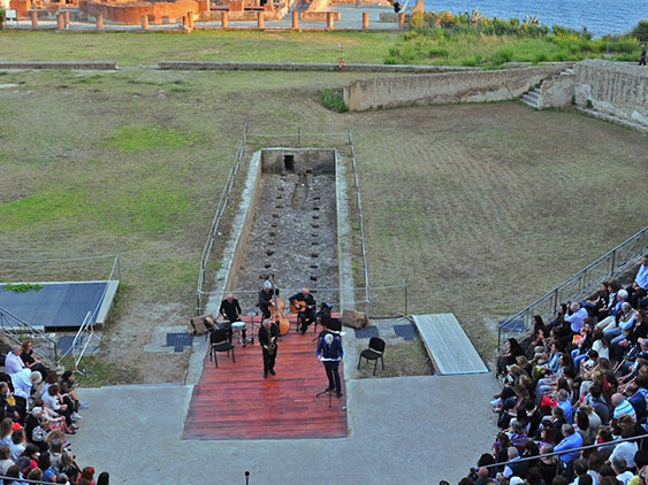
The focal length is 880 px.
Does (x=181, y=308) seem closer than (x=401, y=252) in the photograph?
Yes

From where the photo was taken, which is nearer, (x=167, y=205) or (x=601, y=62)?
(x=167, y=205)

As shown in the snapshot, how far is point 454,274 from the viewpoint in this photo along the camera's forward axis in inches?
694

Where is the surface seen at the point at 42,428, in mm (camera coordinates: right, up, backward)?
(-3550, -2333, -11056)

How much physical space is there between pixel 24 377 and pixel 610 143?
2128 centimetres

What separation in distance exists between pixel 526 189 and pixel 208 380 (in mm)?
12360

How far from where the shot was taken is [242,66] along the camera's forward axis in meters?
37.5

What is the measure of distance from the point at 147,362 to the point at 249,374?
5.56 ft

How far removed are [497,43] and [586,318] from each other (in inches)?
1214

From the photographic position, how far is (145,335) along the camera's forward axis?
1486 centimetres

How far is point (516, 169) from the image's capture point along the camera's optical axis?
973 inches

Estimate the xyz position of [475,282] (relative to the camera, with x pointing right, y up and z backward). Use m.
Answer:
(2.93, -0.76, -17.20)

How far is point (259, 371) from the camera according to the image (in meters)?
13.6

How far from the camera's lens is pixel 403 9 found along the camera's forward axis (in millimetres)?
58462

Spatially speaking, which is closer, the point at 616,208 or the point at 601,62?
the point at 616,208

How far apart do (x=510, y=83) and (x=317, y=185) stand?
477 inches

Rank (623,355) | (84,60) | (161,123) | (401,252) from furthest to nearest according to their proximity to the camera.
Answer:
(84,60), (161,123), (401,252), (623,355)

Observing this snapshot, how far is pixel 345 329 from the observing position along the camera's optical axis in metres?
15.2

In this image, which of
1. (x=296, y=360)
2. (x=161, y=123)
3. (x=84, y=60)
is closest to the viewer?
(x=296, y=360)

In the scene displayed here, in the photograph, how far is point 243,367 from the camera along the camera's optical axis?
1373cm

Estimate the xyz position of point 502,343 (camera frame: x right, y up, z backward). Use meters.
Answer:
(2.87, -1.61, -14.38)

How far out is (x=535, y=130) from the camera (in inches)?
1151

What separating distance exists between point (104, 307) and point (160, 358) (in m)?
1.92
